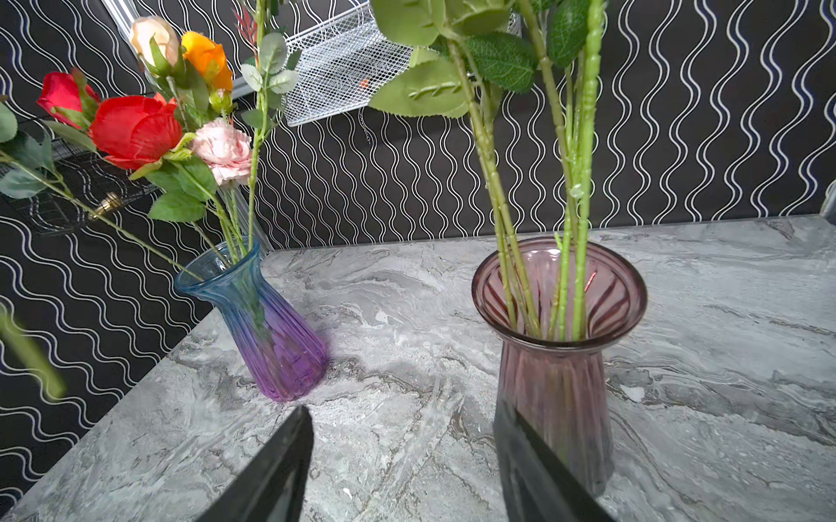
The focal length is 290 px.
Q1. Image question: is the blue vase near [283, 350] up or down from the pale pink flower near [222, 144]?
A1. down

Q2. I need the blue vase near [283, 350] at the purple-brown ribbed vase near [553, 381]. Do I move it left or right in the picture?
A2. right

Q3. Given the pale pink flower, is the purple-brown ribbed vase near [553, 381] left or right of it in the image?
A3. right

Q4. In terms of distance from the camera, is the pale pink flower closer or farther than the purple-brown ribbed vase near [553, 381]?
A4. farther

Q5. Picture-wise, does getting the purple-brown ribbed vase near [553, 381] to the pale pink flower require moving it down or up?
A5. up

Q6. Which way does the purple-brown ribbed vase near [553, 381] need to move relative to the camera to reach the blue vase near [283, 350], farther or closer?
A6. farther

